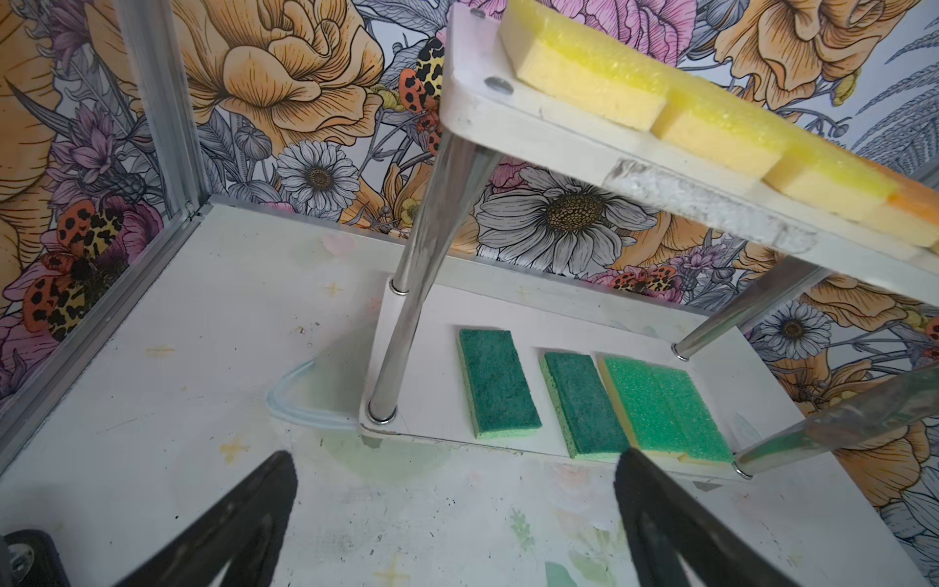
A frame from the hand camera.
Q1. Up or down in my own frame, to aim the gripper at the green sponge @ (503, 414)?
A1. down

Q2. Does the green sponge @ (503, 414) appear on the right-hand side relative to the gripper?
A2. yep

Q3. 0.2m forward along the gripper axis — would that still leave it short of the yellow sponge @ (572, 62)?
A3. nope

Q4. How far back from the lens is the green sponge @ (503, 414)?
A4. 0.336m

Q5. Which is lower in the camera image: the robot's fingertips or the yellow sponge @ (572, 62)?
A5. the robot's fingertips

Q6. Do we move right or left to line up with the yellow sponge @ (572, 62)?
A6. right

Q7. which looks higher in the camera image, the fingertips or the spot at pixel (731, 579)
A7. the fingertips

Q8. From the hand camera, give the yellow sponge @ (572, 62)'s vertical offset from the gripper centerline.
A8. up: 0.103m

